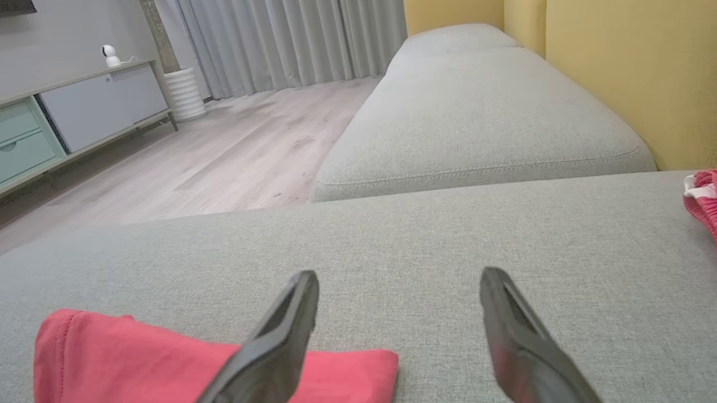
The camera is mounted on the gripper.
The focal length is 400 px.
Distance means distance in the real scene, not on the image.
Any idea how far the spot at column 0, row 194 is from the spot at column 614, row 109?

Around 237.4 centimeters

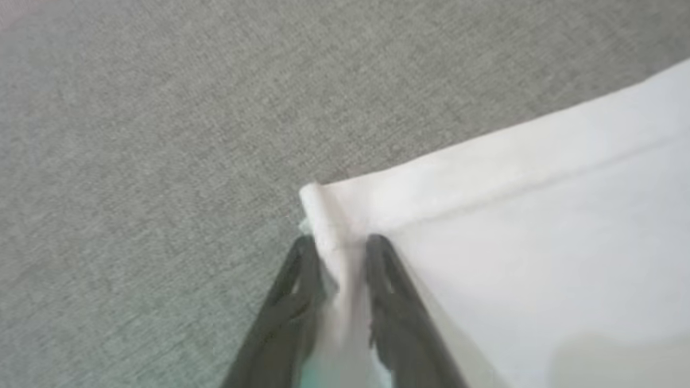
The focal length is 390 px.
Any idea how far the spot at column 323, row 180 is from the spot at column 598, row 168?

Around 7.3 centimeters

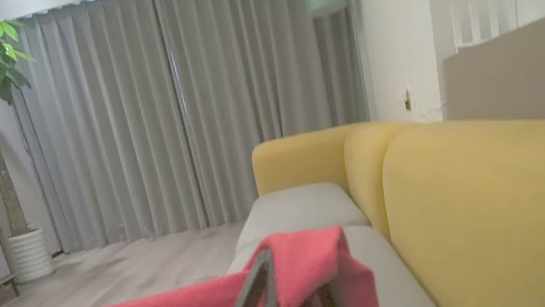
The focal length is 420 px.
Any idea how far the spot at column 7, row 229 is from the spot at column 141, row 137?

Around 128.5 centimeters

